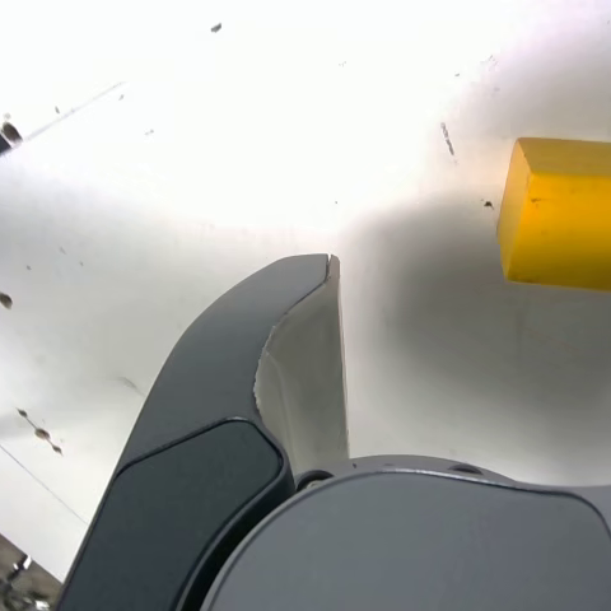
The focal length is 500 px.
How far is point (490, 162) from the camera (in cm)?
19.2
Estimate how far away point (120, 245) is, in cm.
24.5
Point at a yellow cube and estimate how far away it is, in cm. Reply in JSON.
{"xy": [582, 200], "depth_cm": 15.5}
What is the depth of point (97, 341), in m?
0.287
